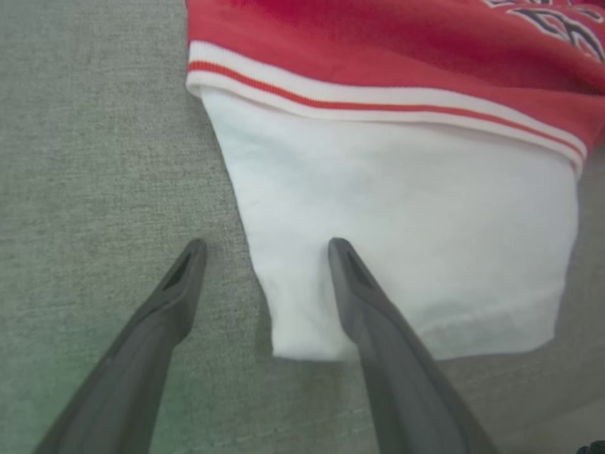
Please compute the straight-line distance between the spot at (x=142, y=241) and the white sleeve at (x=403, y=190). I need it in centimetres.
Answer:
approximately 9.6 cm
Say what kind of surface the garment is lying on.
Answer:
A grey-green fabric surface
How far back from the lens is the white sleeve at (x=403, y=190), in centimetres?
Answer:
approximately 12.2 cm
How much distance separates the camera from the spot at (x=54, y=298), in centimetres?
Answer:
approximately 8.6 cm
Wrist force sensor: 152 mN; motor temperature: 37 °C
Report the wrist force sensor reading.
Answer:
152 mN
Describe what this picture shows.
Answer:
Two dark gripper fingers reach towards a red and white garment with striped trim, laid on a grey-green fabric surface.
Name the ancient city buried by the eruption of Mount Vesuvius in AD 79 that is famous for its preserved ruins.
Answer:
Pompeii
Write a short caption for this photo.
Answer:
A robot gripper hovers over a piece of red and white clothing.
